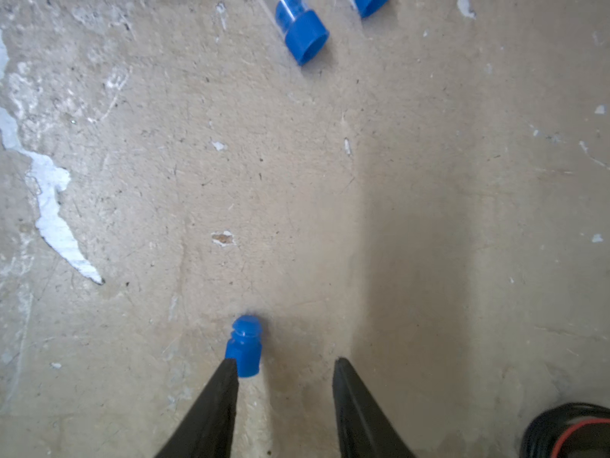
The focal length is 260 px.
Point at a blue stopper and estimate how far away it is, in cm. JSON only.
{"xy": [243, 350], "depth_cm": 10.8}
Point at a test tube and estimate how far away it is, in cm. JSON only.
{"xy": [304, 32], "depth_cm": 10.1}
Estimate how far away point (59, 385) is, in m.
0.108
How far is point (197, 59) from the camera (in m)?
0.107
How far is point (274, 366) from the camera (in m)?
0.126
